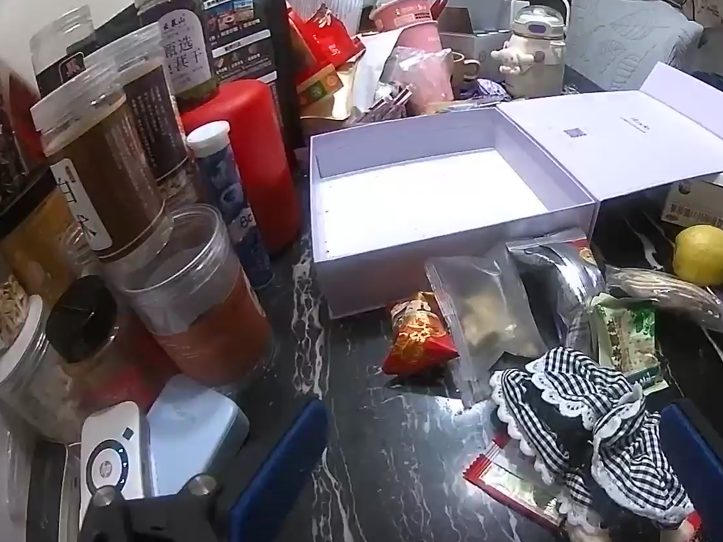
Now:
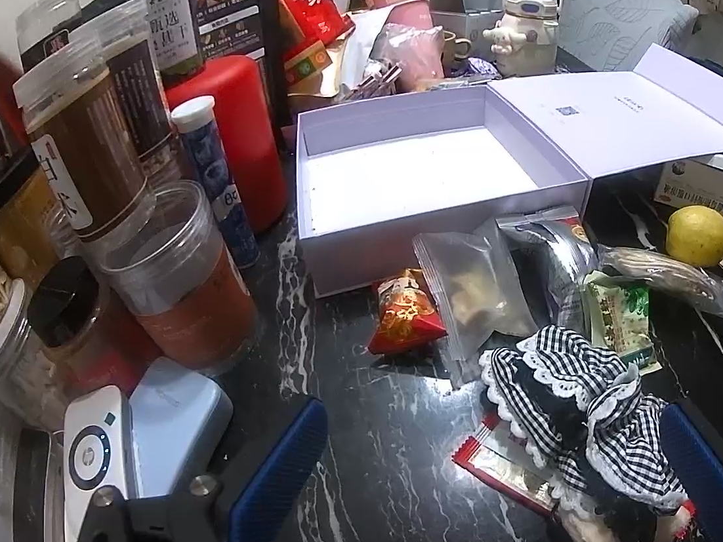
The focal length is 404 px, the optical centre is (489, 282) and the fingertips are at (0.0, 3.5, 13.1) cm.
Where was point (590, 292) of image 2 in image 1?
[597, 314]
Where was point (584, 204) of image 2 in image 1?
[592, 226]
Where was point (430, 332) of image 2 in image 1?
[441, 353]
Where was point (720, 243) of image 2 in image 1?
out of view
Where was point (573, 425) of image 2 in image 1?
[579, 443]
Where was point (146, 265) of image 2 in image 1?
[165, 287]
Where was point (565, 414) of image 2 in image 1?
[572, 433]
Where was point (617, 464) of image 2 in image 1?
[622, 480]
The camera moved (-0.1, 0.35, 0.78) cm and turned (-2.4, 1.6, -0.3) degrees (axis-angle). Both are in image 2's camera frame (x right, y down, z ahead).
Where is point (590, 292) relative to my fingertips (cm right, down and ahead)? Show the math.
Same point in image 1: (597, 314)
Lens distortion: small
Corrected for the turn = (597, 314) rotated by (2.4, -1.6, 0.3) degrees = (585, 297)
Shift in x = 585 - 590 = -5 px, too small to triangulate
Depth by eye ≈ 24.4 cm
Right of the camera = (x - centre x) · depth / focal length = (590 - 489) · 24.4 / 404 = 6.1 cm
Down from the camera = (y - centre y) · depth / focal length = (292 - 282) · 24.4 / 404 = 0.6 cm
Offset = (right, down, depth) - fingertips = (6.1, 0.6, 24.4) - (0.0, 3.5, 13.1) = (6.1, -2.9, 11.3) cm
Between the fingers? no
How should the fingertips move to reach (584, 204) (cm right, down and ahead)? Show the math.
Same point in image 1: (592, 226)
Lens distortion: small
Corrected for the turn = (592, 226) rotated by (2.4, -1.6, 0.3) degrees = (581, 210)
Shift in y = 210 - 204 = 6 px, too small to triangulate
Depth by eye ≈ 32.2 cm
Right of the camera ≈ 7.8 cm
Down from the camera ≈ -6.4 cm
Offset = (right, down, depth) - fingertips = (7.8, -6.4, 32.2) - (0.0, 3.5, 13.1) = (7.8, -9.9, 19.1) cm
Between the fingers? no
